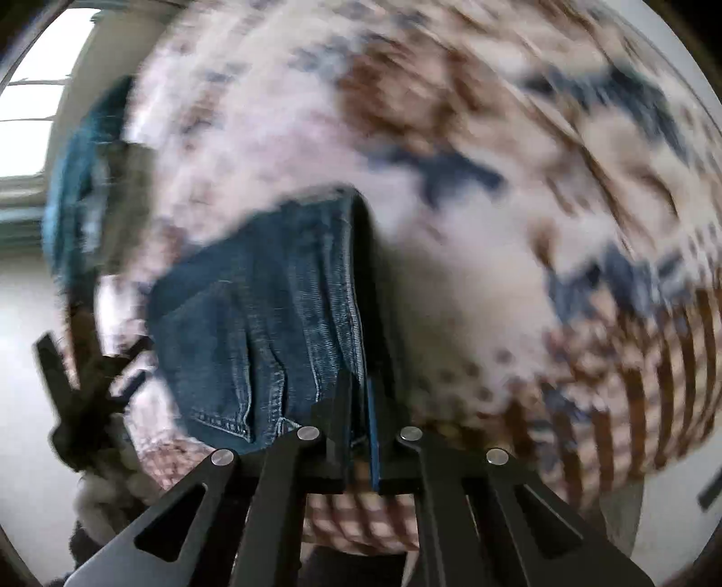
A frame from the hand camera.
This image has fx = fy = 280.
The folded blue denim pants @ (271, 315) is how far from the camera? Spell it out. Eighteen centimetres
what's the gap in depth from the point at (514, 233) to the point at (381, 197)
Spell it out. Four centimetres
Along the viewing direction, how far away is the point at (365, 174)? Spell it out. Twenty centimetres
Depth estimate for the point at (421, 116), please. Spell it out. Eighteen centimetres
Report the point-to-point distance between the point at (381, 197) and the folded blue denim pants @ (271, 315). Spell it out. Twelve centimetres
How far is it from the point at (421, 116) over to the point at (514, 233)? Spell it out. Twelve centimetres
